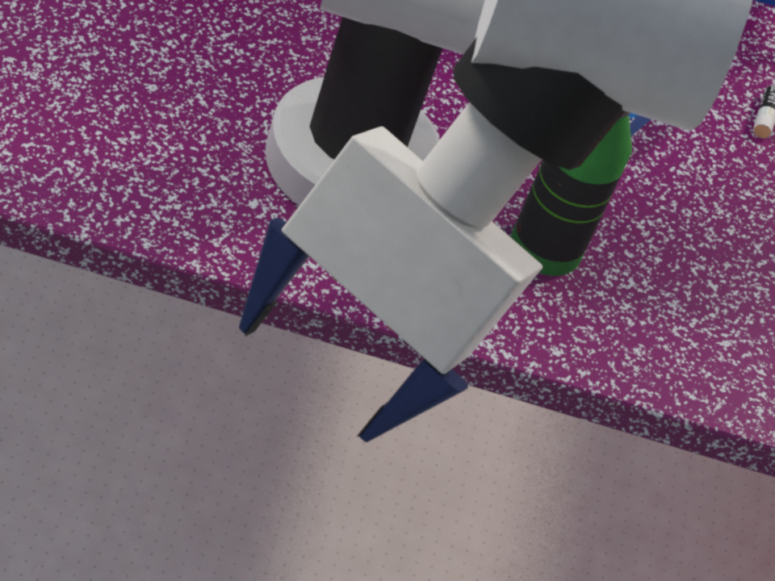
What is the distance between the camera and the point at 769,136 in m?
1.629

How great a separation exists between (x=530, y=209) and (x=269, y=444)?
35.72 inches

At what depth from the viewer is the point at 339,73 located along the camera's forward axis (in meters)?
1.400

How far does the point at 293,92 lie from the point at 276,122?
1.29 inches

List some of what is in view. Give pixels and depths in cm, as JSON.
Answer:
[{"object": "bottle", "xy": [571, 203], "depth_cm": 141.9}]

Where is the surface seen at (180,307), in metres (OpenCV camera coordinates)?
(-0.237, 0.020, 2.392)

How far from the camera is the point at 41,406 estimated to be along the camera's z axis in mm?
2255

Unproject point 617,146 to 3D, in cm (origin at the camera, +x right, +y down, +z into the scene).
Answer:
(15.3, -9.6, 138.9)

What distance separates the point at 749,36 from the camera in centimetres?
170.5

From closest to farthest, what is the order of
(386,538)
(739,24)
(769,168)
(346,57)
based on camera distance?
(739,24) → (346,57) → (769,168) → (386,538)

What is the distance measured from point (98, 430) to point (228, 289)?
0.891 metres

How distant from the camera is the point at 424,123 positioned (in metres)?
1.492

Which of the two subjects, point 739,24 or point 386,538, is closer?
point 739,24

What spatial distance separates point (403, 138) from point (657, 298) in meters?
0.217

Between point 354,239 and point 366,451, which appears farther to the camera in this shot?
point 366,451

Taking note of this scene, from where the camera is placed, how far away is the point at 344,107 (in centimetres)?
141.1

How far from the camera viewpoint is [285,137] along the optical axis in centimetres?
144.8

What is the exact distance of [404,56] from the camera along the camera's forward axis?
4.489ft
